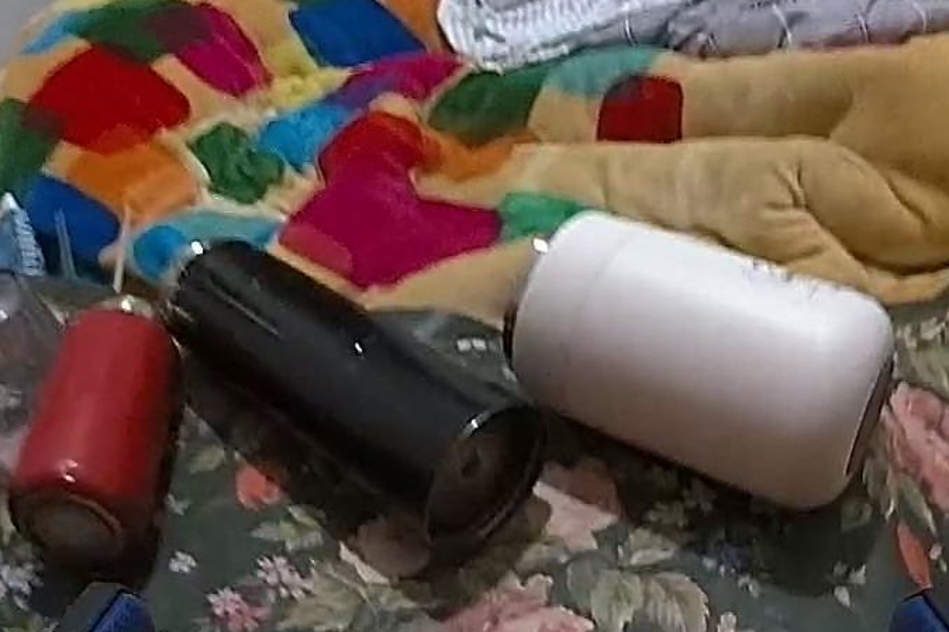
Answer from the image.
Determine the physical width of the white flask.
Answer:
78 millimetres.
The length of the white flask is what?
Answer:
135 millimetres.
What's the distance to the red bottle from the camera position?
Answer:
293 millimetres.
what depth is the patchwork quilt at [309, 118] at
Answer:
857 millimetres.
